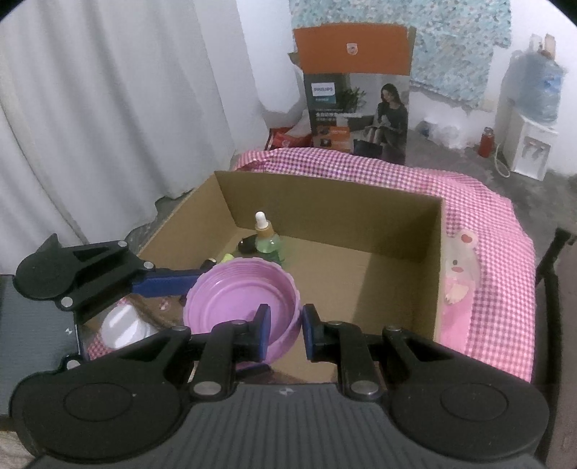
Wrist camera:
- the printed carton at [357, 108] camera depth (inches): 38.3
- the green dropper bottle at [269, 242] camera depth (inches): 12.5
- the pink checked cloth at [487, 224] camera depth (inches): 13.4
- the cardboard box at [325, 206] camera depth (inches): 13.0
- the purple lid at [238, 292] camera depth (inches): 6.5
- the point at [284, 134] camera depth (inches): 53.4
